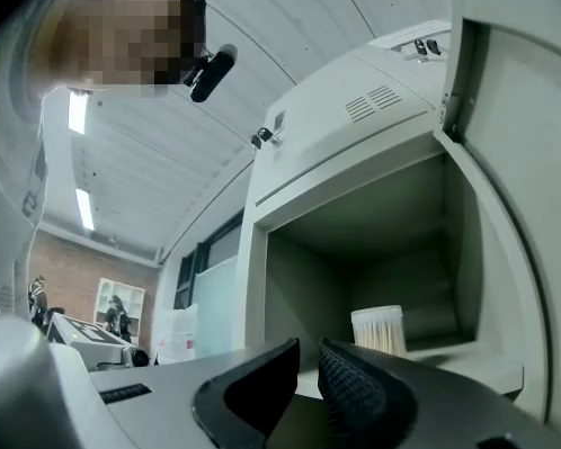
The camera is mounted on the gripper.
- How far off is the spot at pixel (219,357) from whoever took this picture?
- Approx. 2.6 inches.
- Is the spot at pixel (436,315) further back in the scene than the spot at pixel (426,294)? Write 1 for yes and 0 for no.
- 0
- distance from camera to the spot at pixel (224,252)?
- Approx. 89.6 inches.
- Could you estimate how far the spot at pixel (398,278) is from the camera?
- Approx. 15.7 inches.
- For this image, determine the depth of the spot at pixel (402,181).
- Approx. 7.6 inches.
